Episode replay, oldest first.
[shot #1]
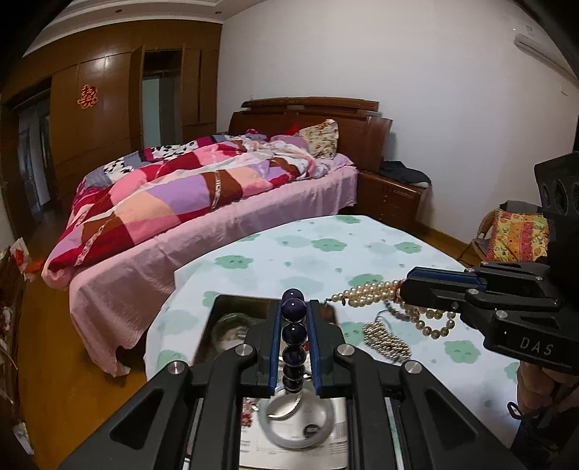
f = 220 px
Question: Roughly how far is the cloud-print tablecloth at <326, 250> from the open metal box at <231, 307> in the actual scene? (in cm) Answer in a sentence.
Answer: The distance is about 23.0cm.

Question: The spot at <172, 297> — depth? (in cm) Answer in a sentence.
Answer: Its depth is about 32.7cm.

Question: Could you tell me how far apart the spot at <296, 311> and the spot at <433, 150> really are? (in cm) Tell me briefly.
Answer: approx 196.8cm

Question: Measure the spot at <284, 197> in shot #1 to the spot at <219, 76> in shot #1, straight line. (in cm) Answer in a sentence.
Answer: The distance is about 312.0cm.

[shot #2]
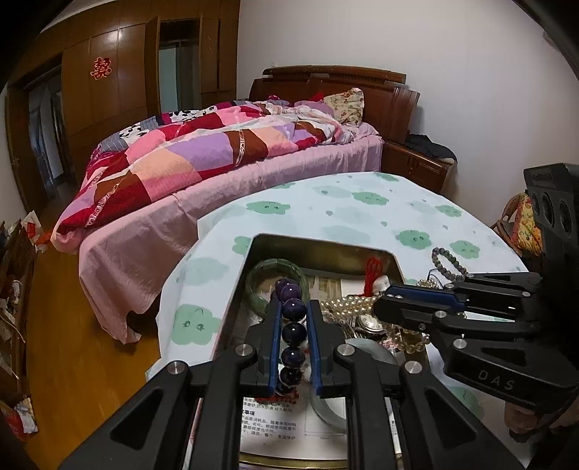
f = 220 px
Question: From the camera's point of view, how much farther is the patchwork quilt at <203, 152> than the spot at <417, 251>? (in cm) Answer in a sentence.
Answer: The patchwork quilt at <203, 152> is 45.8cm farther back.

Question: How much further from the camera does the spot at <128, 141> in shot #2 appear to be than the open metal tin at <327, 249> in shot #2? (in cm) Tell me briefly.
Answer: by 82.4cm

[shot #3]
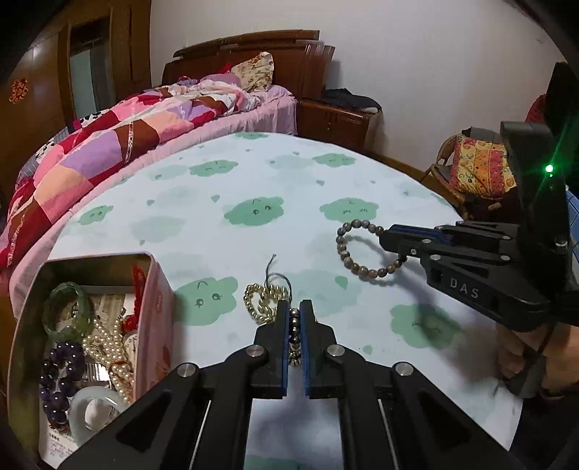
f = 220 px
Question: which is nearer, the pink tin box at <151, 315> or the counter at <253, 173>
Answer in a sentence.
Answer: The pink tin box sits closer.

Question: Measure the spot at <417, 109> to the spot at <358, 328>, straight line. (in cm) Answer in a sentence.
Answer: They're about 180.1cm apart.

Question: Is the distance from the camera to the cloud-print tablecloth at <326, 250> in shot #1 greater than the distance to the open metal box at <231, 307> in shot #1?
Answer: Yes

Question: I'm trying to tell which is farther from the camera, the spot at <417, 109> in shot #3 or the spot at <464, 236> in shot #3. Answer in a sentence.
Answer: My answer is the spot at <417, 109> in shot #3.

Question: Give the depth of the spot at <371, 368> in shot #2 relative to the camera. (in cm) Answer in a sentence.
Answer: It's about 6.6cm away.

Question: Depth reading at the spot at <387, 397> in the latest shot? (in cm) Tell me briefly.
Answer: About 6.1cm from the camera.

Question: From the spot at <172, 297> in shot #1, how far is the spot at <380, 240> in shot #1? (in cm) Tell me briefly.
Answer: roughly 43.1cm

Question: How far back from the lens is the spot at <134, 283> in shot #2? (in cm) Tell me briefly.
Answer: 63.1cm from the camera.

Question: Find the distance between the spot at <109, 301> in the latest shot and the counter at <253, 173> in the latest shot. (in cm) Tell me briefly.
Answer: Best guess: 23.5cm.

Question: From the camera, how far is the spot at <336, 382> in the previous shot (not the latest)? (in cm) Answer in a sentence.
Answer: I'd estimate 6.6cm.

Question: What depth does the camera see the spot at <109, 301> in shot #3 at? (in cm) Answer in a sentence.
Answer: The depth is 14.6cm.

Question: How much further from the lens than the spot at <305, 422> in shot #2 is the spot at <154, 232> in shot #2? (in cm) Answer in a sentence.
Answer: My estimate is 50.8cm.

